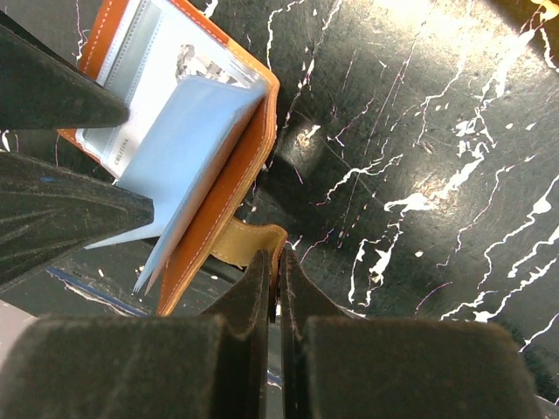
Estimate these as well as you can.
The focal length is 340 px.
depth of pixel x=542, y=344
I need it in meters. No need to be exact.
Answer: Approximately 0.19 meters.
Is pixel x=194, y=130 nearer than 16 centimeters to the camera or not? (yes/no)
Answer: yes
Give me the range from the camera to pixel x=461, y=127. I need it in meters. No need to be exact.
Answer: It's roughly 0.16 meters from the lens.
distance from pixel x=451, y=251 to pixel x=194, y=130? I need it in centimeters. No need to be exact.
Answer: They're about 14 centimeters apart.
